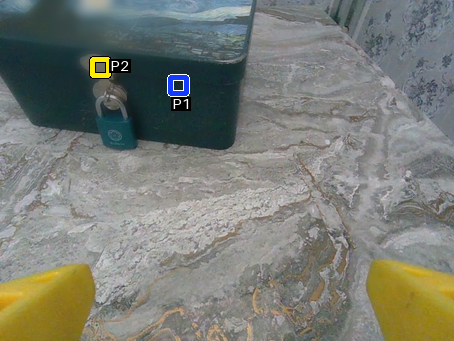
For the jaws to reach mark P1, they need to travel 0.031 m to the left, 0.046 m up and 0.109 m forward.
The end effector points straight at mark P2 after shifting 0.078 m to the left and 0.057 m up.
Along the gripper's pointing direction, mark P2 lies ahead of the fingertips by 0.108 m.
